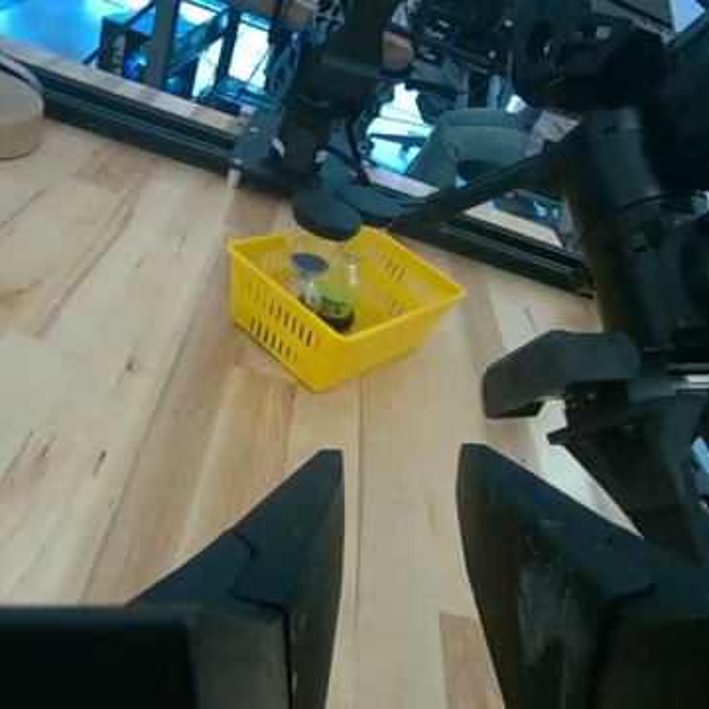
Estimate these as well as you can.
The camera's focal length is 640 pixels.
What distance is the yellow basket @ <394, 331> from the camera at? Roughly is fine.
Maybe 17 in.

